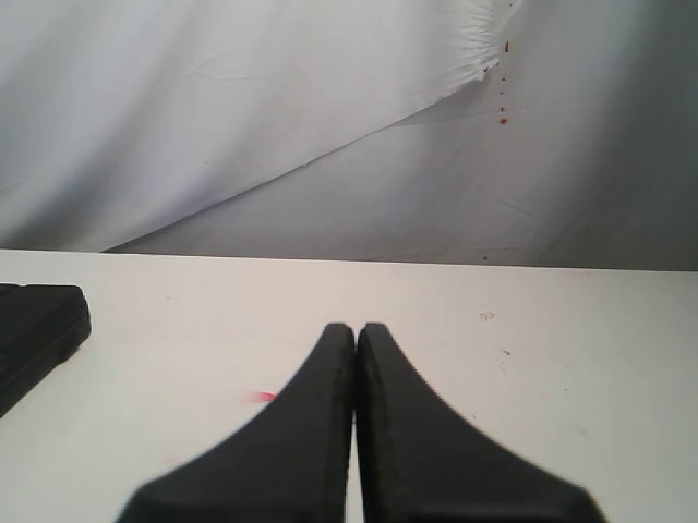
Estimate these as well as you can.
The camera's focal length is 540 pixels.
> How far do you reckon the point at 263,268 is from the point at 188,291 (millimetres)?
102 mm.
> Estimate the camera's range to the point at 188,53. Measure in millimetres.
873 mm.
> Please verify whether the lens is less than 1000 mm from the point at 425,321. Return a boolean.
True
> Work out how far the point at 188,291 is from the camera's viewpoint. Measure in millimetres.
657 mm.
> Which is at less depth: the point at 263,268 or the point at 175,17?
The point at 263,268.
